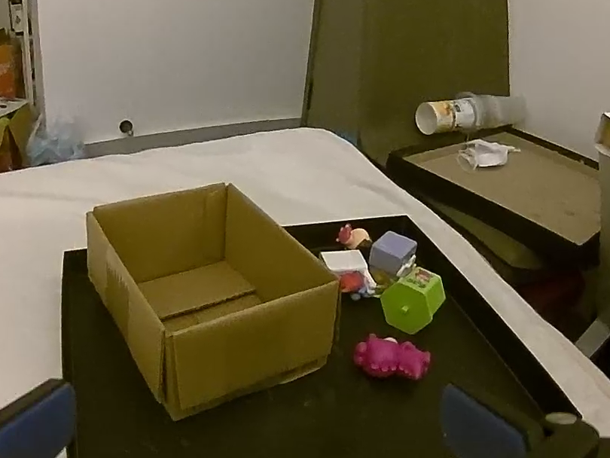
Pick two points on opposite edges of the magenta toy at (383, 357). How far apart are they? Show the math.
True span ≈ 7.3 cm
Edges: (353, 352), (429, 366)
Span in the image = √((429 - 353)² + (366 - 352)²) = 77 px
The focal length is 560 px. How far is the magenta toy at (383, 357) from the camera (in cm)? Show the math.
Depth = focal length × true span / span in the image = 560 × 7.3 / 77 = 53.1 cm
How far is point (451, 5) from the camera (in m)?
1.048
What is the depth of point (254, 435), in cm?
45.3
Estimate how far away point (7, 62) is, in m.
2.089
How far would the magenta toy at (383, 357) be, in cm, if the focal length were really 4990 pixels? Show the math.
Depth = focal length × true span / span in the image = 4990 × 7.3 / 77 = 473.1 cm
